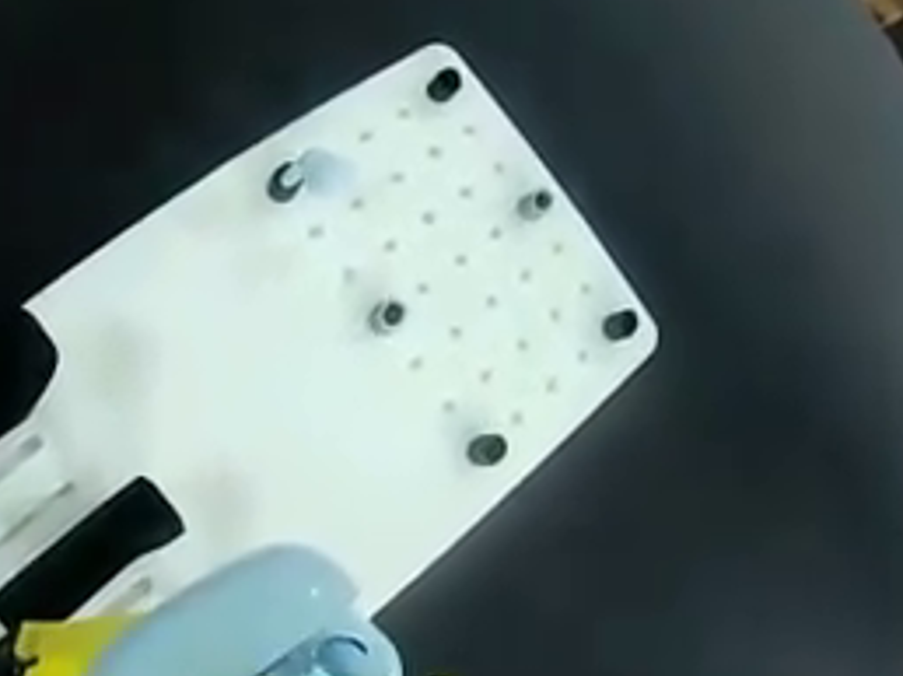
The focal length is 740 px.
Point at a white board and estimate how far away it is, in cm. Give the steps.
Location: (225, 362)
Endpoints: (116, 241), (378, 605)
Span in the image = √((378 - 116)² + (605 - 241)²) = 448 px
Real span ≈ 15.6 cm
Depth = focal length · real span / span in the image = 740 · 15.6 / 448 = 25.8 cm
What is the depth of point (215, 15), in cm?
25.7
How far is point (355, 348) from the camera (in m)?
0.259
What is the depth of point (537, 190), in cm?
27.4
